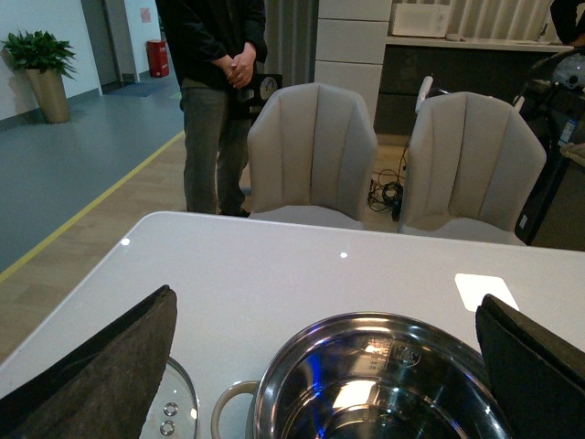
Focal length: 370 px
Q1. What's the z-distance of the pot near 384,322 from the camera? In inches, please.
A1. 15.2 inches

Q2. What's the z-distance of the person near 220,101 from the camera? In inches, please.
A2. 63.6 inches

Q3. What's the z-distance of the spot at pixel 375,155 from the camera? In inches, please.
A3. 51.2 inches

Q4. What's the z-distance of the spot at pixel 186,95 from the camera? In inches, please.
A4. 62.5 inches

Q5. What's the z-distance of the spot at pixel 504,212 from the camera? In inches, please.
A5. 54.1 inches

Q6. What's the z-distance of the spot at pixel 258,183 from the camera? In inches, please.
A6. 55.9 inches

